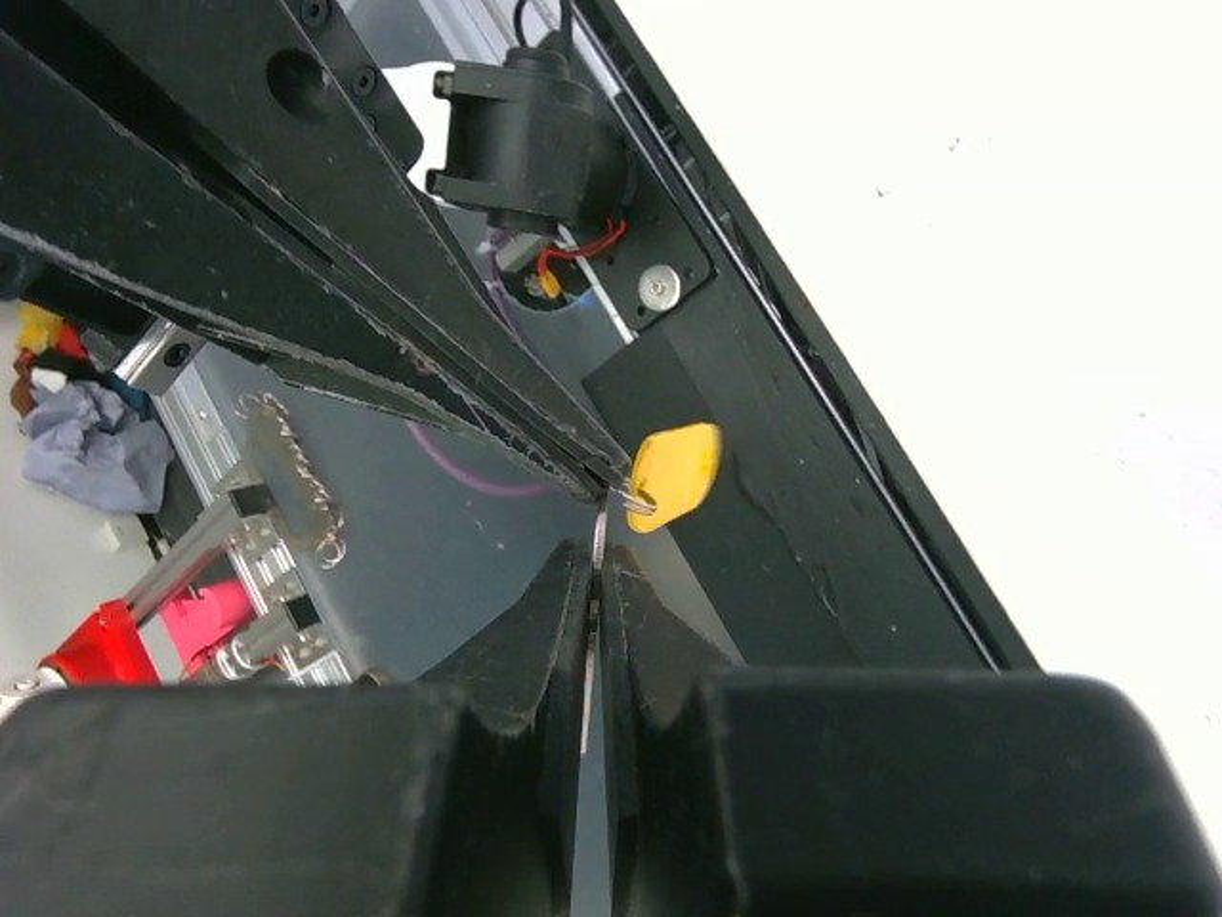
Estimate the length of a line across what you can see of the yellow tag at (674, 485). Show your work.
True span ≈ 2.0 cm
Endpoints: (672, 520), (678, 429)
Apparent span = √((678 - 672)² + (520 - 429)²) = 91 px
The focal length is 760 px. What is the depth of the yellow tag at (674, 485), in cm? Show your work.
Distance = focal length · true span / apparent span = 760 · 2.0 / 91 = 16.7 cm
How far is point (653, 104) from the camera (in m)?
0.475
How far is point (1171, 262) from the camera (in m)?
0.357
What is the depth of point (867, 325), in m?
0.431
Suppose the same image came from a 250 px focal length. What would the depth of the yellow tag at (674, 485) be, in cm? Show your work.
Distance = focal length · true span / apparent span = 250 · 2.0 / 91 = 5.5 cm
